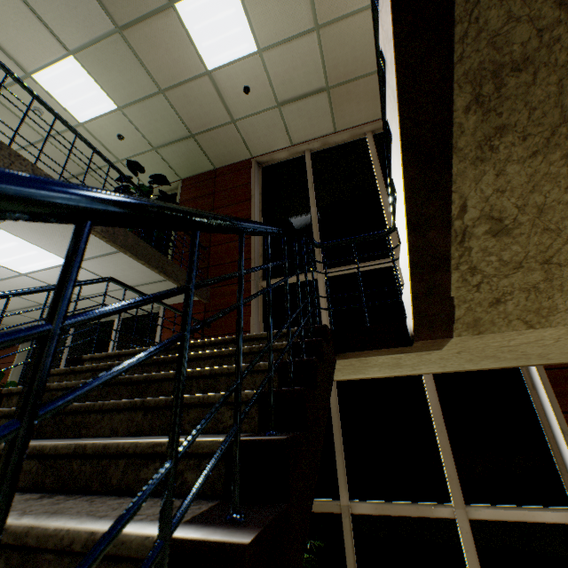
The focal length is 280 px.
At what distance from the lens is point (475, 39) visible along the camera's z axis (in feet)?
3.70

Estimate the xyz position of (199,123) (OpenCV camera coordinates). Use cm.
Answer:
(-180, -340, 602)

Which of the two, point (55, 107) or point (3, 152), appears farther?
point (55, 107)

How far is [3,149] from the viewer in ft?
8.54

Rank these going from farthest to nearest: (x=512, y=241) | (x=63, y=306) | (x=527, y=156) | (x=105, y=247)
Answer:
(x=105, y=247) → (x=512, y=241) → (x=527, y=156) → (x=63, y=306)

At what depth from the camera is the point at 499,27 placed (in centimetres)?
110

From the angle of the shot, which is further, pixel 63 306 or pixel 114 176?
pixel 114 176

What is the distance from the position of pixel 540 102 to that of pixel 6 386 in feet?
26.9

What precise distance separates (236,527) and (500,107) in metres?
1.81

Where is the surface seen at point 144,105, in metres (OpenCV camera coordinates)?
(-2.76, -3.53, 5.61)

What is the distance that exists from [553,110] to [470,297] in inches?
39.4

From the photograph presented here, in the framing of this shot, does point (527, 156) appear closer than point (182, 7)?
Yes

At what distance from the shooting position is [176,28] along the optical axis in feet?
14.9

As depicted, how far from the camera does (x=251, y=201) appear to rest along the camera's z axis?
6.30 meters

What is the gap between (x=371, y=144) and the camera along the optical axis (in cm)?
605

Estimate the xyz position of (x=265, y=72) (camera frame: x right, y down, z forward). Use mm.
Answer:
(-332, -3863, 5184)

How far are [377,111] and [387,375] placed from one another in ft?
17.4

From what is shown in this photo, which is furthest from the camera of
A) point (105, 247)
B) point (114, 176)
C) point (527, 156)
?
point (114, 176)

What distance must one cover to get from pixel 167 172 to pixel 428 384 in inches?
286

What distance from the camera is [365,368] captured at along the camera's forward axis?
3.20m

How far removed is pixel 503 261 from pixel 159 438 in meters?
1.97

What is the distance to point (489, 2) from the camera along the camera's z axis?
3.50ft

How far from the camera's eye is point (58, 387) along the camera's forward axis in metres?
2.05
